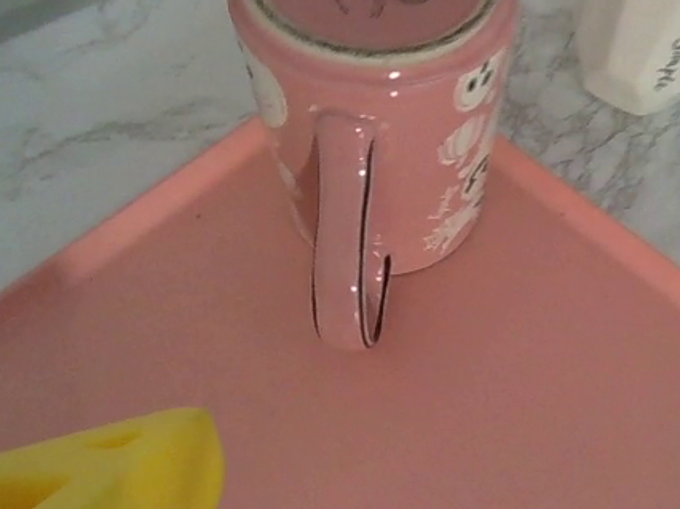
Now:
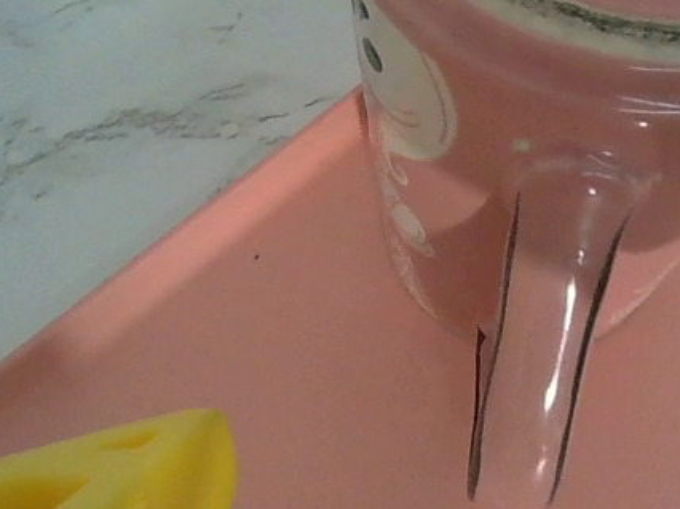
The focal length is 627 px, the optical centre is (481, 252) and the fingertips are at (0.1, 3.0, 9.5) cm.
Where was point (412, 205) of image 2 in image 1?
[284, 161]
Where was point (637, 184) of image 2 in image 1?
[374, 129]
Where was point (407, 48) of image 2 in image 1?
[260, 66]
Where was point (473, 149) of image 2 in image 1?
[295, 117]
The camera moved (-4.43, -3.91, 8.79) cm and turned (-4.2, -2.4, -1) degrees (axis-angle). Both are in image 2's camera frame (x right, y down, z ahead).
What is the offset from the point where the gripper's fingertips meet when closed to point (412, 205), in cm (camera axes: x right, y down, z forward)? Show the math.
In image 1: (284, 161)
Lens distortion: small
With the camera's turn undone = (284, 161) rotated by (4.2, 2.4, 1) degrees = (312, 112)
Parallax in x = 312 - 412 = -100 px
Pixels from centre = 312 - 481 = -169 px
Depth = (focal length · move right - pixels from centre · move ahead) / parallax = (627 · (-4.43) - (-169) · 8.79) / (-100) = (-2777.61 - (-1485.51)) / (-100) = -1292.1 / (-100) = 12.9 cm
Right of the camera = (x - centre x) · depth / focal length = (412 - 481) · 12.9 / 627 = -1.4 cm
Down from the camera = (y - centre y) · depth / focal length = (205 - 252) · 12.9 / 627 = -1.0 cm
From the fingertips = (right, down, depth) - fingertips = (-1.4, -1.0, 12.9) - (0.1, 3.0, 9.5) = (-1.5, -4.0, 3.4) cm
Between the fingers? no
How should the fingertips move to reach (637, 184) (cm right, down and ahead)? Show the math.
In image 1: (374, 129)
Lens distortion: small
With the camera's turn undone = (374, 129) rotated by (4.2, 2.4, 1) degrees = (402, 80)
Parallax in x = 402 - 637 = -235 px
Pixels from centre = 402 - 481 = -79 px
Depth = (focal length · move right - pixels from centre · move ahead) / parallax = (627 · (-4.43) - (-79) · 8.79) / (-235) = (-2777.61 - (-694.41)) / (-235) = -2083.2 / (-235) = 8.9 cm
Right of the camera = (x - centre x) · depth / focal length = (637 - 481) · 8.9 / 627 = 2.2 cm
Down from the camera = (y - centre y) · depth / focal length = (184 - 252) · 8.9 / 627 = -1.0 cm
From the fingertips = (right, down, depth) - fingertips = (2.2, -1.0, 8.9) - (0.1, 3.0, 9.5) = (2.1, -4.0, -0.6) cm
Between the fingers? no
